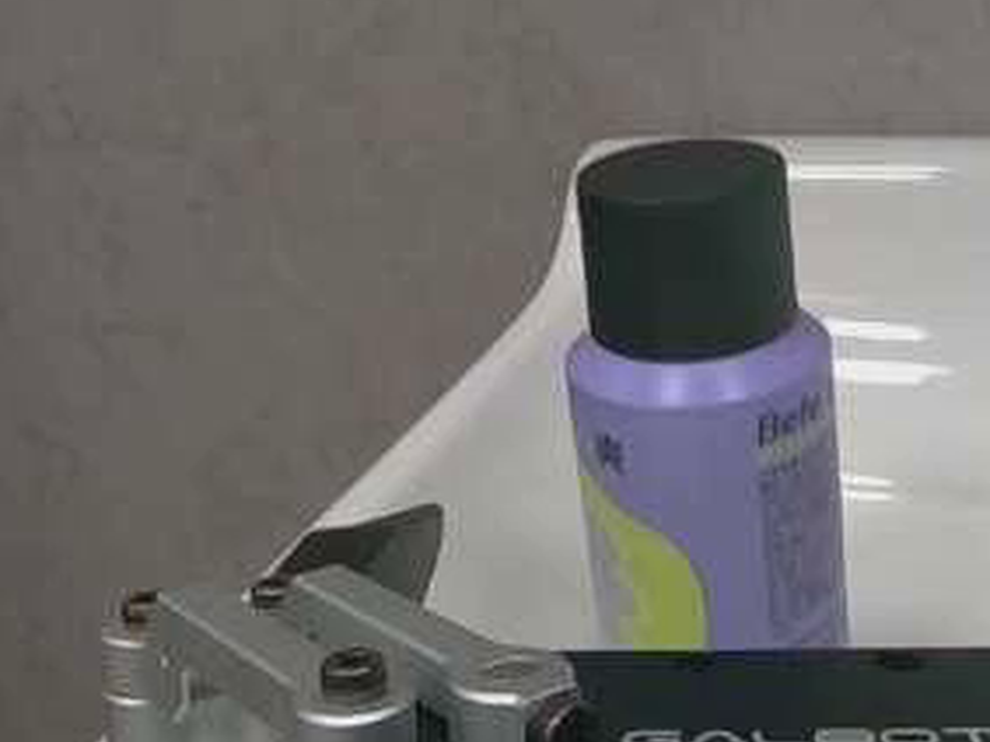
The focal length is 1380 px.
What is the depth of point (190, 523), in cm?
54.6
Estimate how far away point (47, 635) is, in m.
0.595
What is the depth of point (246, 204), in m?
0.481
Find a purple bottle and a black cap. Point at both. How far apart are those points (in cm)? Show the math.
Purple bottle: at (701, 386), depth ≈ 20.8 cm
Black cap: at (683, 222), depth ≈ 20.3 cm
Gap in the image plane ≈ 2.5 cm
Depth gap = 20.8 − 20.3 = 0.5 cm
Distance = √(gap in the image plane² + depth gap²) = √(2.5² + 0.5²) = 2.5 cm
